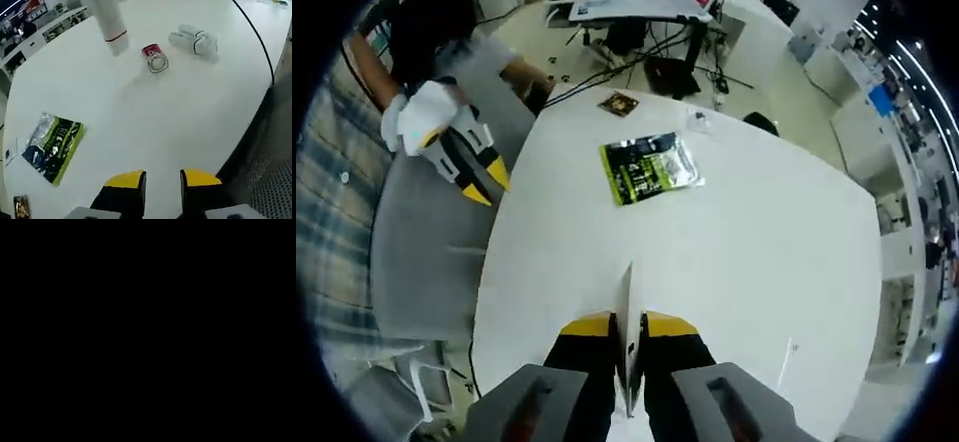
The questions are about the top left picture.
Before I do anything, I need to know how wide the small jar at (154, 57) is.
Roughly 3.4 cm.

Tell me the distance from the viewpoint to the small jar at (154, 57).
Approximately 28.6 cm.

